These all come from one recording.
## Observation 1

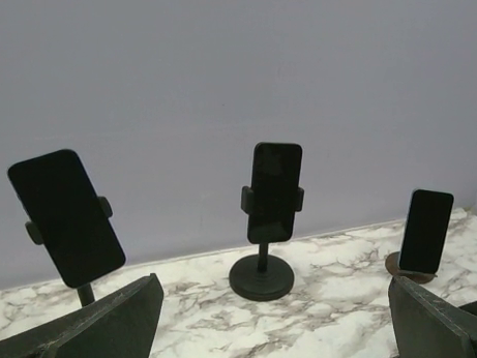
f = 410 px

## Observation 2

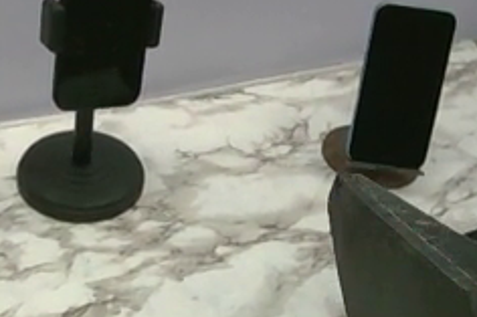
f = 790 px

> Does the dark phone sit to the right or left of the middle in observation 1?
right
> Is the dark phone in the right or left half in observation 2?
right
